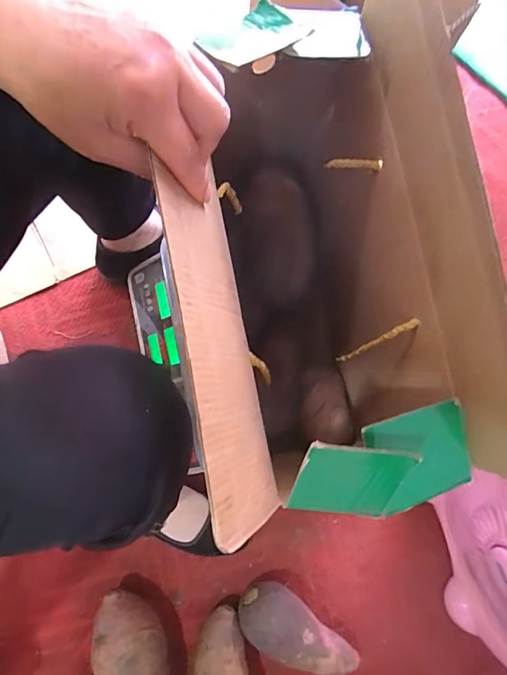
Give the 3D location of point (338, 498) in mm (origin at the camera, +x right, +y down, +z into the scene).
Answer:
(53, 110, 279)

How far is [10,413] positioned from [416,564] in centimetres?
62.3

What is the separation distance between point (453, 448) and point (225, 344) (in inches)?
6.52

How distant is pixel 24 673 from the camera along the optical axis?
530mm

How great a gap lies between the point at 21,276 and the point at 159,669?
0.61 metres

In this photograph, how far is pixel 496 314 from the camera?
236mm

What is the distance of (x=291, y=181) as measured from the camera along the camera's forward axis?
481 millimetres

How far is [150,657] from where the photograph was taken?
0.49 metres

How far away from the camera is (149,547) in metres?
0.58

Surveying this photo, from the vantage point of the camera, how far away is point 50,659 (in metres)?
0.54

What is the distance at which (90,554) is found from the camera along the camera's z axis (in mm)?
572

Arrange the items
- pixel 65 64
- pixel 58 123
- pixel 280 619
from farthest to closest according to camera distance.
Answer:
pixel 280 619
pixel 58 123
pixel 65 64

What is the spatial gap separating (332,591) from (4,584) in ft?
1.59

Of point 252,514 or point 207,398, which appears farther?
point 252,514

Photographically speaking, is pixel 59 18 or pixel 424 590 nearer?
pixel 59 18

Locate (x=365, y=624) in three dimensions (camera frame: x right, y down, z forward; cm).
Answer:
(15.6, 42.4, 60.0)

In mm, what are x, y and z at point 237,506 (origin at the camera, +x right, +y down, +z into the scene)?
(-11, 93, 219)

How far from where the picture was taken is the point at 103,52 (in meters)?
0.19

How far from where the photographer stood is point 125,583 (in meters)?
0.57

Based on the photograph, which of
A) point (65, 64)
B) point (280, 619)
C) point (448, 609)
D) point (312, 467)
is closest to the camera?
point (65, 64)

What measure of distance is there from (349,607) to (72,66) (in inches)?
27.51

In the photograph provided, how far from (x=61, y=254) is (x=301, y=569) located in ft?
2.02

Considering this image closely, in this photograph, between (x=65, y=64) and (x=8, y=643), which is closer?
(x=65, y=64)
